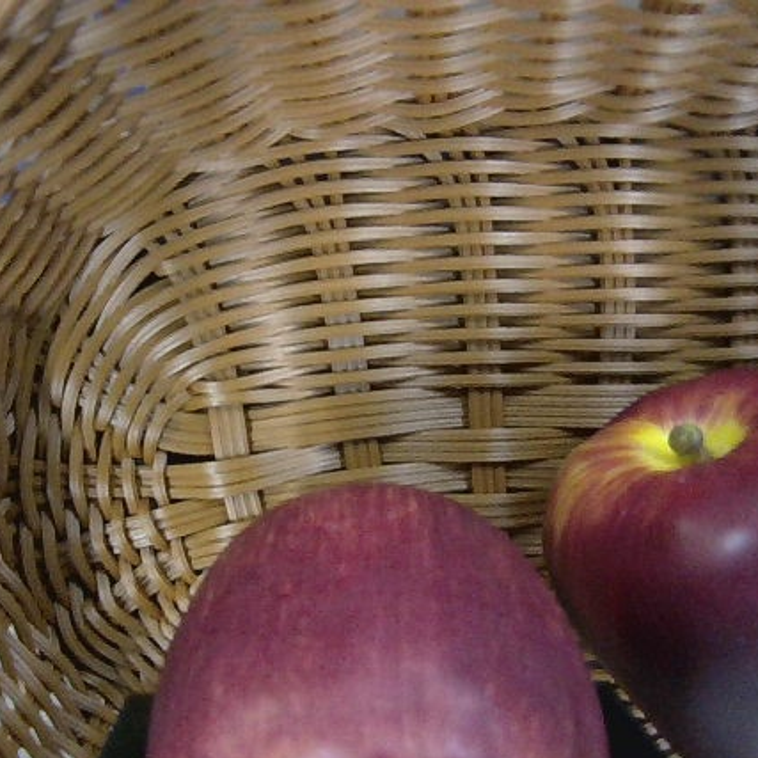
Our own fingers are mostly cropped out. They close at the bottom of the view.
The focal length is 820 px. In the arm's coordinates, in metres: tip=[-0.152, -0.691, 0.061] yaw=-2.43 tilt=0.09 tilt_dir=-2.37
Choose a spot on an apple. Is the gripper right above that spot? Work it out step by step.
Apple: at (375, 687)
Spot straight below the gripper: (337, 639)
Gap right in the image ≈ -0.005 m (measured in the arm's xy plane; from this camera angle, the point appears right of the landing spot)
Gap up in the image ≈ 0.025 m (measured in the arm's xy plane; from this camera angle, the point appears below the landing spot)
Image right, in the arm's axes = (cos(yaw), sin(yaw)) = (cos(-2.43), sin(-2.43)) = (-0.757, -0.653)
Image up, in the arm's axes = (-sin(yaw), cos(yaw)) = (0.653, -0.757)
Move = gap right · image right + gap up · image up = -0.005 · (-0.757, -0.653) + 0.025 · (0.653, -0.757) = (0.020, -0.016) m
Target = tip + move = (-0.152, -0.691) + (0.020, -0.016) = (-0.132, -0.707) m
Length of the move = √(0.020² + (-0.016)²) = 0.026 m
Lined up (within 0.02 m)? 0.026 ≥ 0.02, so no
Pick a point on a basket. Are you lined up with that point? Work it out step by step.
Basket: at (102, 279)
Spot straight below the gripper: (337, 639)
Gap right in the image ≈ -0.054 m
Gap up in the image ≈ 0.090 m
Image right, in the arm's axes = (cos(yaw), sin(yaw)) = (cos(-2.43), sin(-2.43)) = (-0.757, -0.653)
Image up, in the arm's axes = (-sin(yaw), cos(yaw)) = (0.653, -0.757)
Move = gap right · image right + gap up · image up = -0.054 · (-0.757, -0.653) + 0.090 · (0.653, -0.757) = (0.100, -0.033) m
Target = tip + move = (-0.152, -0.691) + (0.100, -0.033) = (-0.052, -0.724) m
Length of the move = √(0.100² + (-0.033)²) = 0.105 m
Lined up (within 0.02 m)? 0.105 ≥ 0.02, so no
